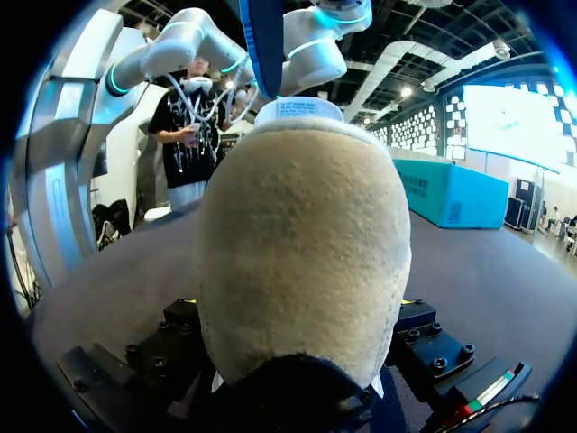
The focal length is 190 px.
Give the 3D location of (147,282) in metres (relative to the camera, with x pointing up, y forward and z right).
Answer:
(-0.067, 0.149, -0.168)

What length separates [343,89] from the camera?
17.898 ft

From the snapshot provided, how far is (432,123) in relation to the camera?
4.776 m

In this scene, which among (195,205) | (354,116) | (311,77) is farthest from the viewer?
(354,116)

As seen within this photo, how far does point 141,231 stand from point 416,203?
0.644m

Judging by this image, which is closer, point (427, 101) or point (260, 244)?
point (260, 244)

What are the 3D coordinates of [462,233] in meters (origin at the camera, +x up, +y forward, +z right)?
(-0.025, 0.303, 0.349)

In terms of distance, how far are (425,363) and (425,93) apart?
739.6 cm

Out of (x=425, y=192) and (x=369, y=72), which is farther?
(x=369, y=72)

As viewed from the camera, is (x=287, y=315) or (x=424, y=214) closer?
(x=287, y=315)

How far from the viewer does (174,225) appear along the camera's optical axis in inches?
12.24

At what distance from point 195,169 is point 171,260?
37.13 inches

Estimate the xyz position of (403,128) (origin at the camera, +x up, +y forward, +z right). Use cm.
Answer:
(356.5, 587.4, 391.2)

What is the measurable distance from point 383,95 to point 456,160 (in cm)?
345.7

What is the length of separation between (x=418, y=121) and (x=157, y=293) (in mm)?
7699

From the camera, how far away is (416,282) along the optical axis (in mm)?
173

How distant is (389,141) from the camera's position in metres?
6.213

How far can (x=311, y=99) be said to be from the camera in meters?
0.128

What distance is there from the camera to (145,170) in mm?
2002

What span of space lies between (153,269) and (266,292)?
8.59 inches

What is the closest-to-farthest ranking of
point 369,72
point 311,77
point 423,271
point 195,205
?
point 423,271, point 311,77, point 195,205, point 369,72

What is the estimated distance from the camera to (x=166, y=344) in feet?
0.147

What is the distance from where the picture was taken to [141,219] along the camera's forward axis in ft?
6.823
